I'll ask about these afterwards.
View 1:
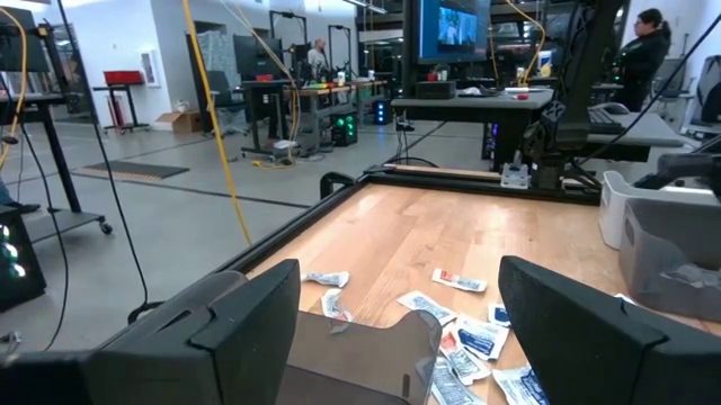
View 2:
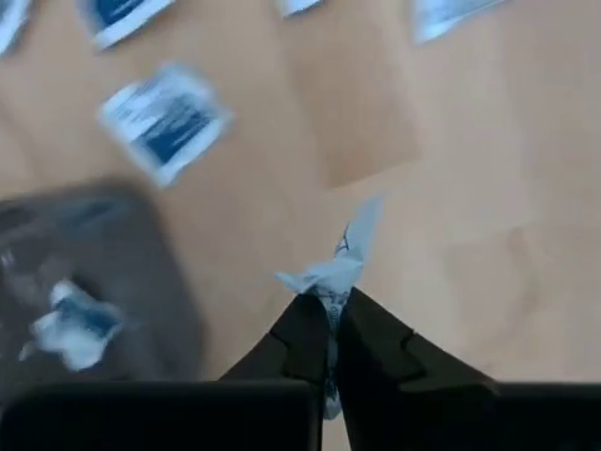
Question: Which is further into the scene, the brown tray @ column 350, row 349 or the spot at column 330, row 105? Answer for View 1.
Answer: The spot at column 330, row 105 is farther.

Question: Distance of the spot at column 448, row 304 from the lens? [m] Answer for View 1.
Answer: Close to 0.39m.

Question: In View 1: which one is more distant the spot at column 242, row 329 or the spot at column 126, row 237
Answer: The spot at column 126, row 237, by depth.

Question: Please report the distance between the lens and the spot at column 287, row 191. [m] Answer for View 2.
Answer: Close to 0.21m.

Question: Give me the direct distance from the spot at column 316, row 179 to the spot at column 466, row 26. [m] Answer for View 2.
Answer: Just about 0.09m.

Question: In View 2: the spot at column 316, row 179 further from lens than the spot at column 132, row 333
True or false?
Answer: False

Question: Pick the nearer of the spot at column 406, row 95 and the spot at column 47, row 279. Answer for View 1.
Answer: That's the spot at column 406, row 95.

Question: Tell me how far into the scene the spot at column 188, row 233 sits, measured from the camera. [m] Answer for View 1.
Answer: Approximately 2.60m.

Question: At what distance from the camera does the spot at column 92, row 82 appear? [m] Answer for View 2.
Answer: The camera is 0.19m from the spot at column 92, row 82.

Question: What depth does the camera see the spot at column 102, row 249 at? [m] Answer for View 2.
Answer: It's roughly 0.22m from the lens.

